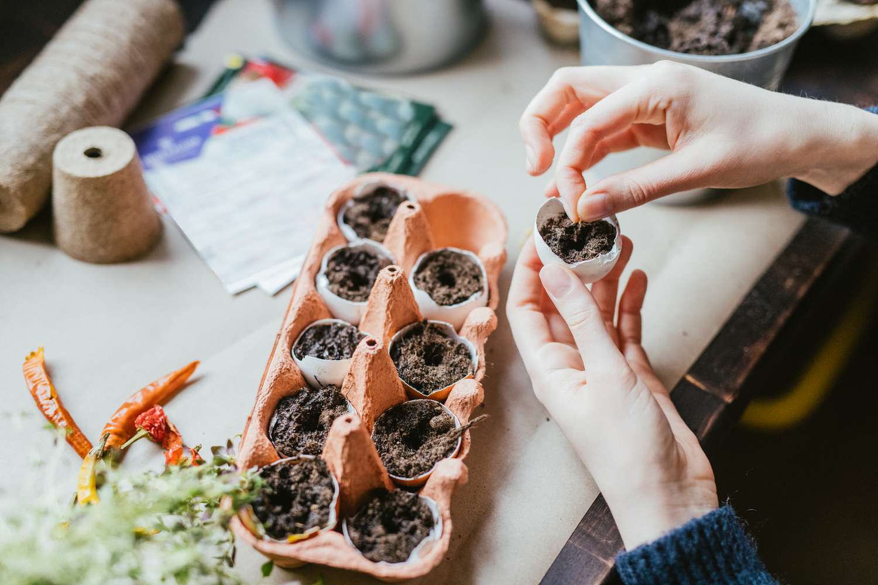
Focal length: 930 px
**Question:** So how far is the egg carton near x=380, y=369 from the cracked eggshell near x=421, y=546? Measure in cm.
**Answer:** Approximately 8.7 cm

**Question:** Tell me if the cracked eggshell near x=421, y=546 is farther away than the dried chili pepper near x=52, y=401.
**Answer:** No

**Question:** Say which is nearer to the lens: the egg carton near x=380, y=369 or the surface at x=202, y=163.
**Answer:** The egg carton near x=380, y=369

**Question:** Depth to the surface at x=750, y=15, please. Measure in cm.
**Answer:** Approximately 59.7 cm

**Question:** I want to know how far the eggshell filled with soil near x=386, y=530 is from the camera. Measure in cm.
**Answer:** Approximately 43.1 cm

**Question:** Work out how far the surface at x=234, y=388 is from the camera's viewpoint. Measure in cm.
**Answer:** Approximately 52.5 cm

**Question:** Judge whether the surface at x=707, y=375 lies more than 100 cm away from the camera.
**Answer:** No

